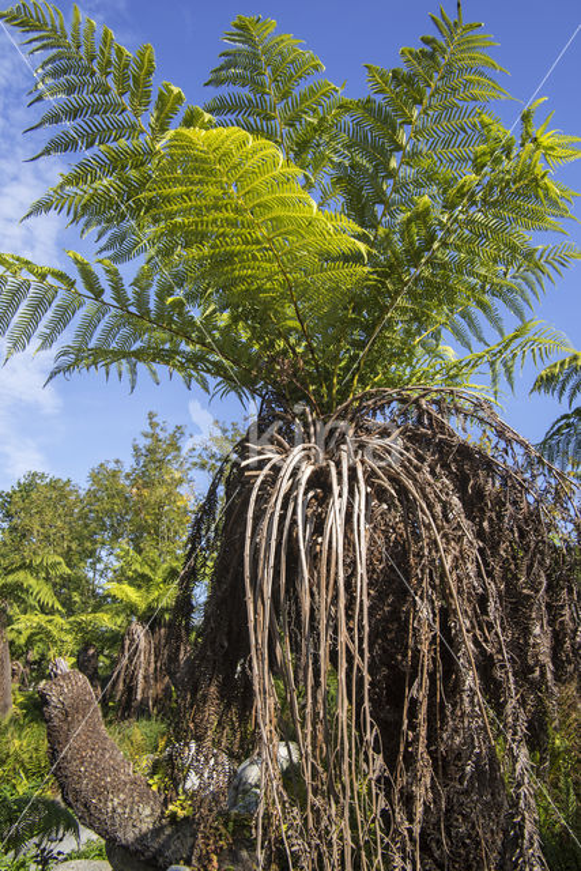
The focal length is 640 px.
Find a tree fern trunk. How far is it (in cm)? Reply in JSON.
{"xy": [113, 783], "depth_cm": 236.1}
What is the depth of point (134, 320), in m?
1.564
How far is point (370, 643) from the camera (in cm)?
127.8
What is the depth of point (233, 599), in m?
1.373
